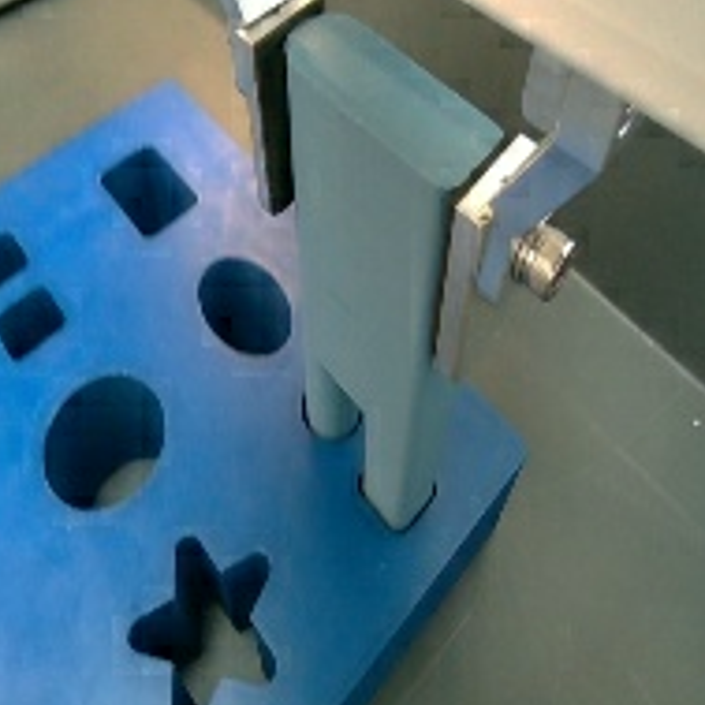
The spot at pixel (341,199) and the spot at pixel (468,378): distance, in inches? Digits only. 7.0
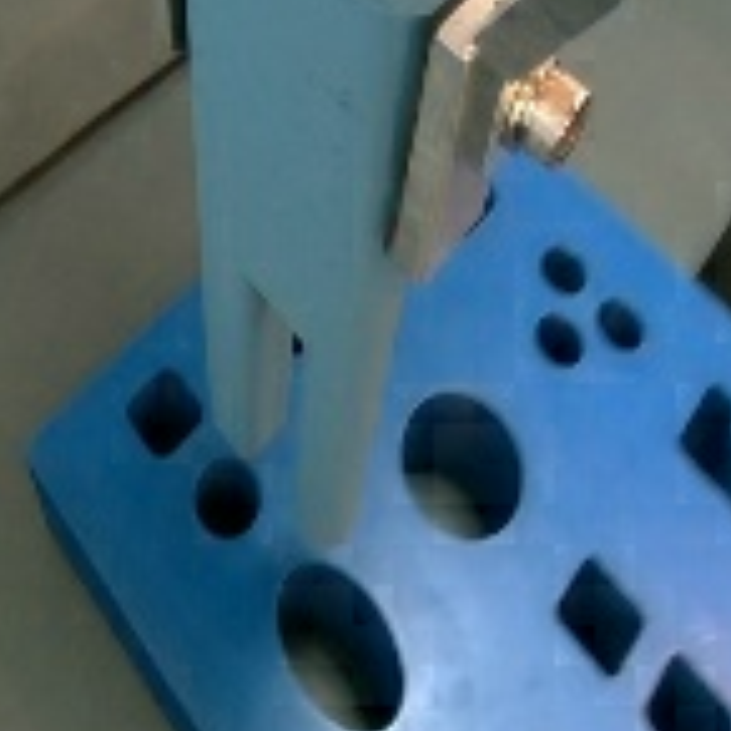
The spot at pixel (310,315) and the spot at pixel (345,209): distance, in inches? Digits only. 1.3
